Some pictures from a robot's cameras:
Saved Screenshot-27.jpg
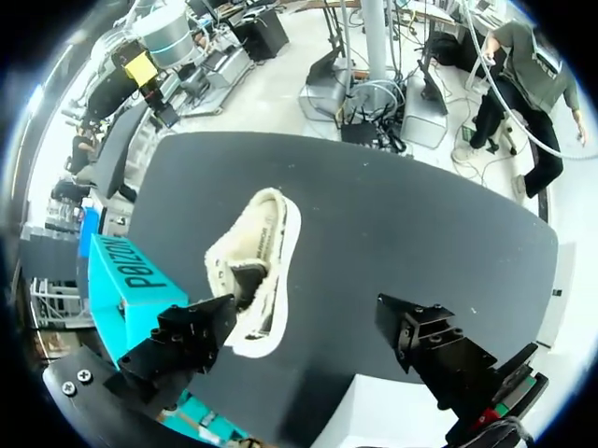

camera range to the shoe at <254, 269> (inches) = 9.2
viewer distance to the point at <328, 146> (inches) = 12.5
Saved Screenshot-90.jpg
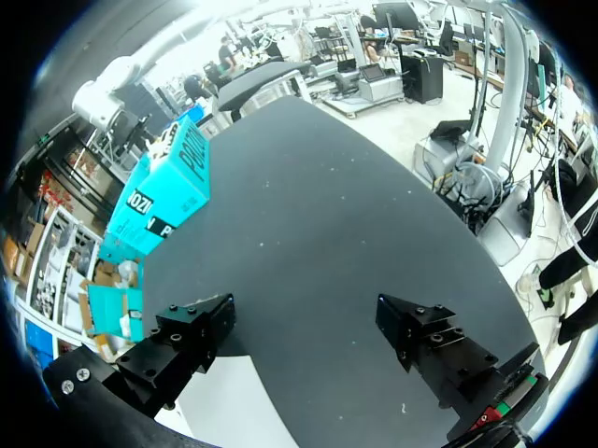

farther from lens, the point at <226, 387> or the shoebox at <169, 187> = shoebox at <169, 187>
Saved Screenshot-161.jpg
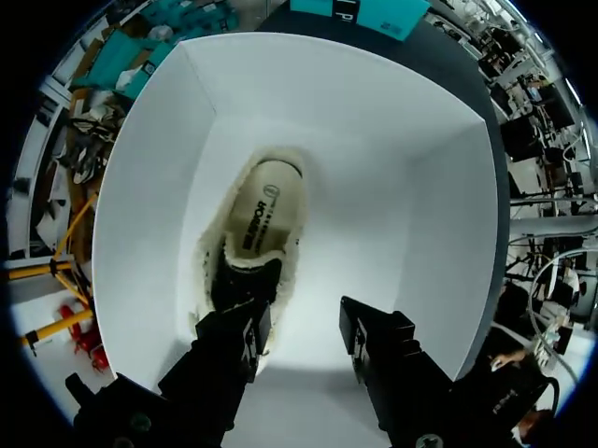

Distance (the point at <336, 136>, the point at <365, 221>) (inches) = 4.6
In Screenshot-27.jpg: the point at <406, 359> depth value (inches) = 2.6
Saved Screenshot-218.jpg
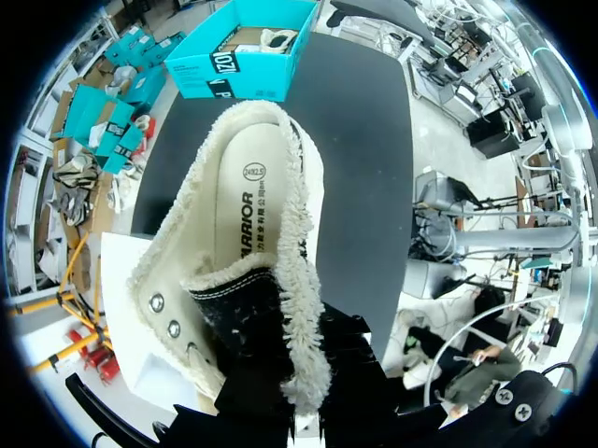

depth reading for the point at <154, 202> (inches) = 14.1
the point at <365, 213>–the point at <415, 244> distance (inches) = 36.0
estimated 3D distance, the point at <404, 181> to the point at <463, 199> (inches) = 35.8
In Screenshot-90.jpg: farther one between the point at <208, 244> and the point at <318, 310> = point at <208, 244>
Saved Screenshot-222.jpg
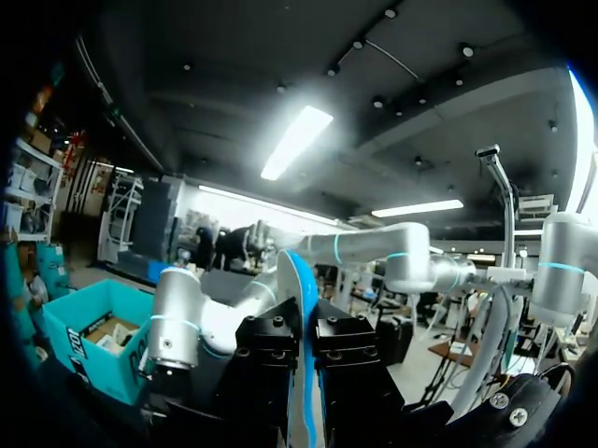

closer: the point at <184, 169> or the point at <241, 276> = point at <241, 276>
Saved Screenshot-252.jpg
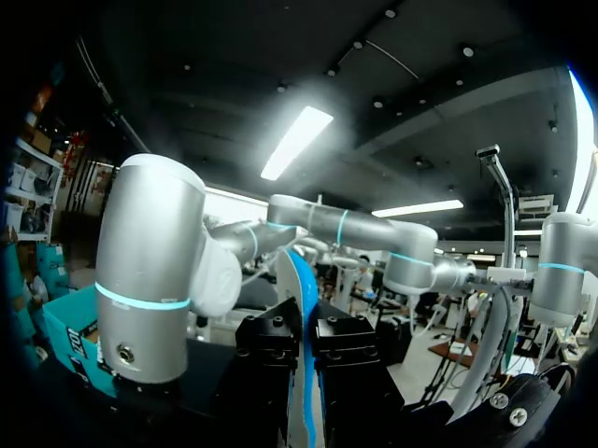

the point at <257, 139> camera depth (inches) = 121.0
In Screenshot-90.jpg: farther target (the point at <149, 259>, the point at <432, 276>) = point at <149, 259>
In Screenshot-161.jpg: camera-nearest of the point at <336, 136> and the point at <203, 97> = point at <203, 97>
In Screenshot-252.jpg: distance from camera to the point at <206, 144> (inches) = 131.6
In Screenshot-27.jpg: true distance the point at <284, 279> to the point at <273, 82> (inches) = 69.6
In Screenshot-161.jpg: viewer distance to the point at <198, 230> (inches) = 8.4
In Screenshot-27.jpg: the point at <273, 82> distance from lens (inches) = 54.0
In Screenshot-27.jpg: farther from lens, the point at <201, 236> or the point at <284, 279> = point at <201, 236>
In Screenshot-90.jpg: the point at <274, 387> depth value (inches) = 7.7
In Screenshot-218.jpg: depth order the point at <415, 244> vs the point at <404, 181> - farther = point at <415, 244>
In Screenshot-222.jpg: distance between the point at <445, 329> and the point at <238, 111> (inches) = 210.2
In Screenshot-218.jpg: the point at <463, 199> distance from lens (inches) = 37.3
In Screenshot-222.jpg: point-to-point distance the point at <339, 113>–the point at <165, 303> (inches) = 102.9
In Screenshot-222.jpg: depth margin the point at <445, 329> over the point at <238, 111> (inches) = 17.1
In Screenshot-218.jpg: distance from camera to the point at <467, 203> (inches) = 39.4
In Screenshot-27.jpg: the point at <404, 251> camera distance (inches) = 10.2
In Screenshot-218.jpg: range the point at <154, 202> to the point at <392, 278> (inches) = 23.5
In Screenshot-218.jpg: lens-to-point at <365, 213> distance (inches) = 17.0
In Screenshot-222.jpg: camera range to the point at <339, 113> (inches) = 86.2
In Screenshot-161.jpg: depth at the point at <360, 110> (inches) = 6.8
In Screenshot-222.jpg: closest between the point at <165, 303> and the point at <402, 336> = point at <165, 303>
